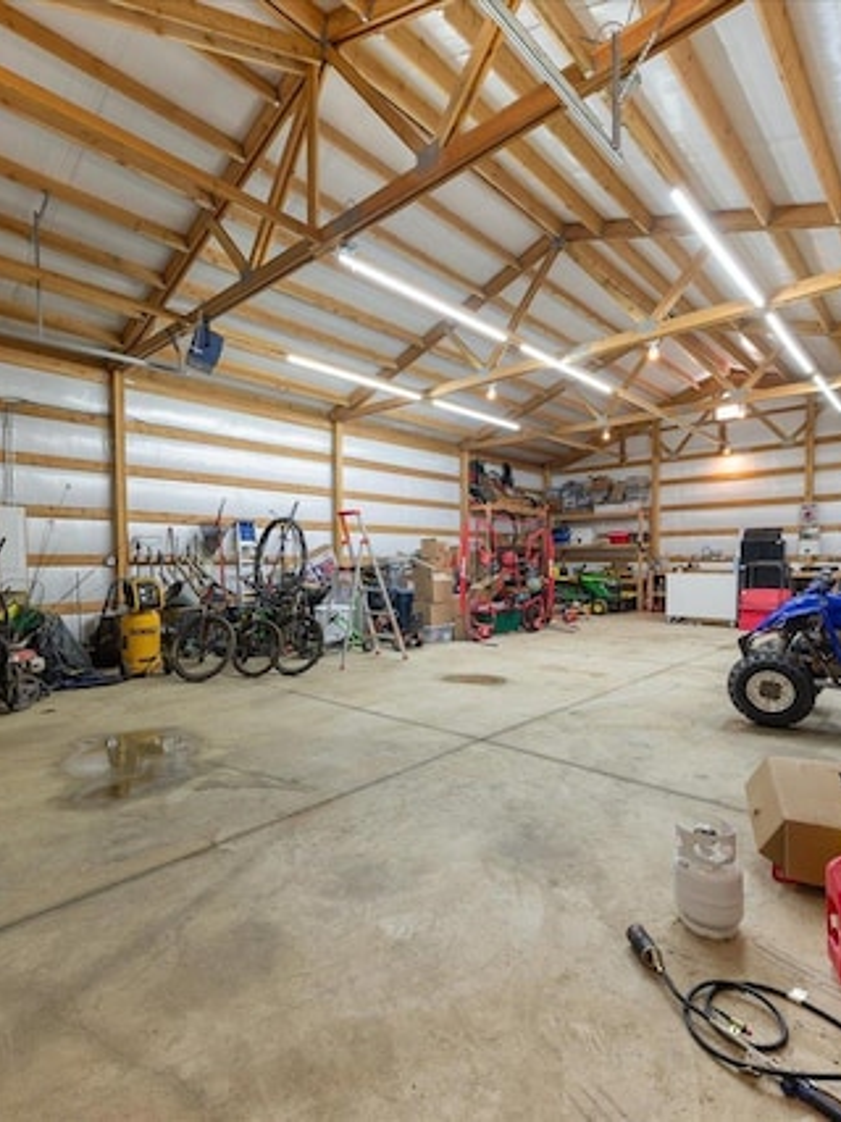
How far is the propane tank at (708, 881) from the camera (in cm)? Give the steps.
Edge pixels: (710, 823), (710, 940)
Real span ≈ 34.8 cm
Span in pixels = 940 − 823 = 117 px
Focal length ≈ 580 px
Distance = focal length × real span / span in pixels = 580 × 34.8 / 117 = 172.5 cm
